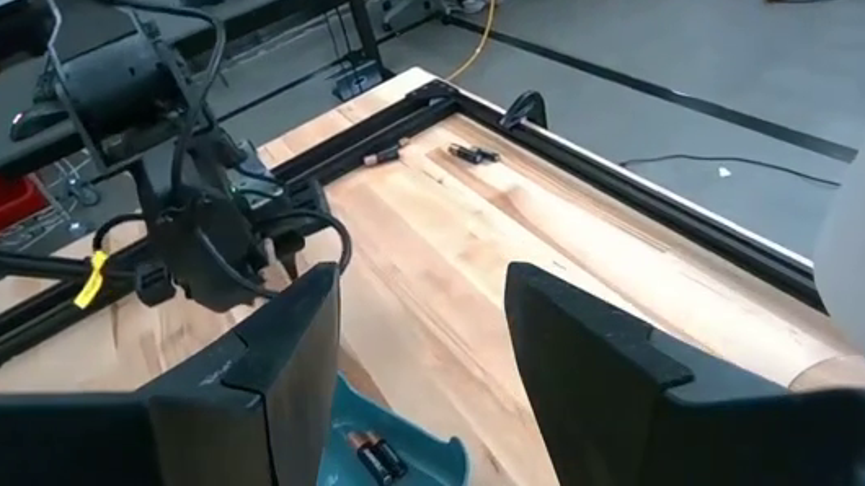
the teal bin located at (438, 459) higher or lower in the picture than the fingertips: Lower
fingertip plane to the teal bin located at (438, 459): 199mm
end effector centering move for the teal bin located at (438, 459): Right: 30mm and down: 264mm
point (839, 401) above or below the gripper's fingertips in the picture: Below
